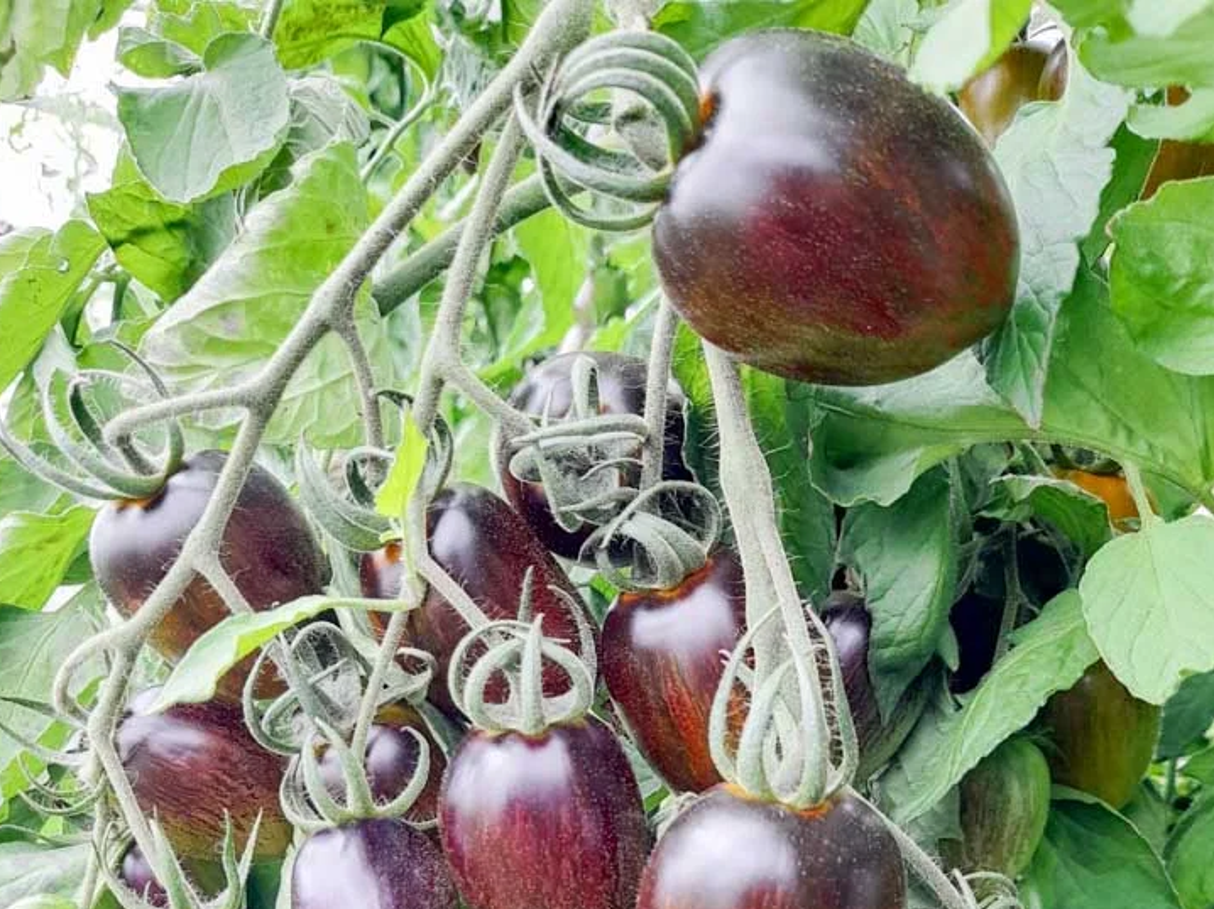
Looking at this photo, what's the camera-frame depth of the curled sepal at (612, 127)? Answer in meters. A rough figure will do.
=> Approximately 0.26 m
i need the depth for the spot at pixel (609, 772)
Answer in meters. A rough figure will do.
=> Approximately 0.29 m
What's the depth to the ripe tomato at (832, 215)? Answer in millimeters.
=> Approximately 252 mm
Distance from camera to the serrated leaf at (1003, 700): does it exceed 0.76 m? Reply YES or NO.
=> NO
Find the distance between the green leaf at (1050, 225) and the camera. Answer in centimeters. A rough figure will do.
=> Approximately 28 cm
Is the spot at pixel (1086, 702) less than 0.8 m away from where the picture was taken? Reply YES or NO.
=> YES
